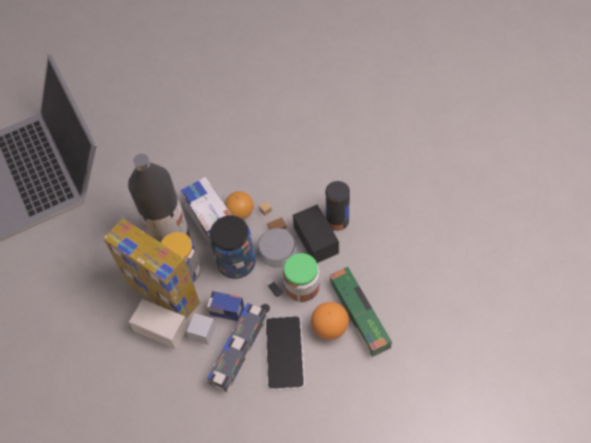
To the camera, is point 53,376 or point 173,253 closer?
point 173,253

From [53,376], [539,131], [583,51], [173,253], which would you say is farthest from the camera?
[583,51]

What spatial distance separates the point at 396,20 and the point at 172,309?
1004mm

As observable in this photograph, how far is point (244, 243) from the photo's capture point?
1578 mm

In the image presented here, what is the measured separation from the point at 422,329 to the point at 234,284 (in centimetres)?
41.6

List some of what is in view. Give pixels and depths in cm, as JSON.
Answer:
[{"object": "box", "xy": [225, 305], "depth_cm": 160.0}]

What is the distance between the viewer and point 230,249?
1570 millimetres

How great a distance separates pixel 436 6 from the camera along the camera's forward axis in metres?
2.076

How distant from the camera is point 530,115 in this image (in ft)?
6.151

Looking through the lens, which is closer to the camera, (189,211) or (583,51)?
(189,211)

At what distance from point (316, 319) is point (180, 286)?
0.283 meters

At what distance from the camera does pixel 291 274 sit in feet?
5.181

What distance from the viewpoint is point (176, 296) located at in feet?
5.062

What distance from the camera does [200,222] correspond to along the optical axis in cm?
168.1

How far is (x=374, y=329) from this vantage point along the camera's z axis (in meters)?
1.570

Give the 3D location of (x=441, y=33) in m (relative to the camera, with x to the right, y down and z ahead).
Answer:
(0.387, -0.497, 2.025)

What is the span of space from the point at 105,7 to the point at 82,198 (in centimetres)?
64.5

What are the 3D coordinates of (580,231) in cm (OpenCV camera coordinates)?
(63.4, 2.2, 170.6)
